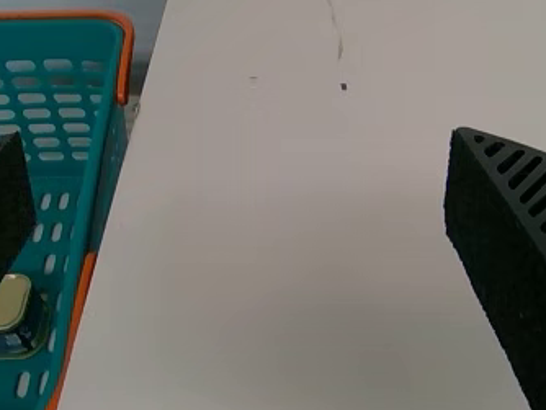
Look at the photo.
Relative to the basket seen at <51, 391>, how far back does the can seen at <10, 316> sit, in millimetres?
Just about 188 millimeters.
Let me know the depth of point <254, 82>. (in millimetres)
412 millimeters or so.
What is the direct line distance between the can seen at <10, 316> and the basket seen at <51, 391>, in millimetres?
Roughly 211 millimeters in a straight line.
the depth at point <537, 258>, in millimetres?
Looks like 93 millimeters.
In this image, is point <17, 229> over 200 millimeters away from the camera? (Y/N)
N
